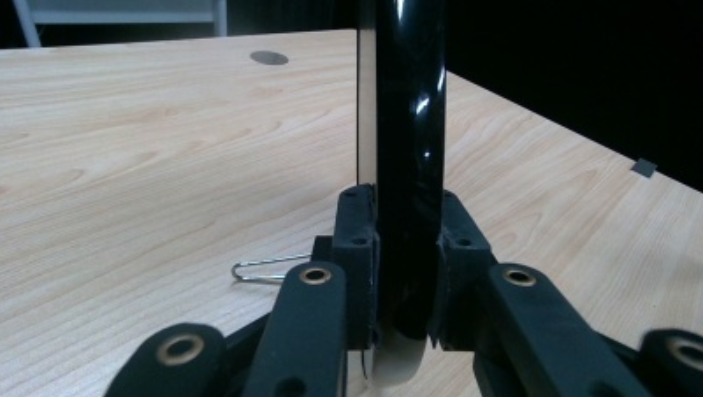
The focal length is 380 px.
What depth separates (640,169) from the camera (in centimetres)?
43.9

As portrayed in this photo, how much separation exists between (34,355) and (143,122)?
0.21m

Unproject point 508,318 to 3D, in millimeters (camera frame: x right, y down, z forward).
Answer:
(26, 20, 63)

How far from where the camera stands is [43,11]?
1.40m

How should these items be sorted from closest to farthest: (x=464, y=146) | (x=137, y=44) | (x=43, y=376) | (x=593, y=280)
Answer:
(x=43, y=376), (x=593, y=280), (x=464, y=146), (x=137, y=44)

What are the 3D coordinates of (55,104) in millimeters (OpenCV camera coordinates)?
(-251, -80, 324)

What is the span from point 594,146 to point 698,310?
0.830ft

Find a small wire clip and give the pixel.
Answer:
(264,269)

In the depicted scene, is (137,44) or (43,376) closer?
(43,376)

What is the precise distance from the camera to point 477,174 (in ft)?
1.19

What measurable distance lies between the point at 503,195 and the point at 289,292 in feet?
1.02

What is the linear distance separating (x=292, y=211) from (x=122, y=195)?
0.371 feet

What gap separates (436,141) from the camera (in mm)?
79

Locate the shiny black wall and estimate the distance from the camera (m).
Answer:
[406,90], 0.077 m

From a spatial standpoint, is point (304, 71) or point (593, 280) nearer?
point (593, 280)

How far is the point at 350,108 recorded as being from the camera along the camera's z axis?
0.43m

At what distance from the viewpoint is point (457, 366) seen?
0.20 metres

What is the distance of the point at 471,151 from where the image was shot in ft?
1.30

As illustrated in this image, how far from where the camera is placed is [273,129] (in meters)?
0.36
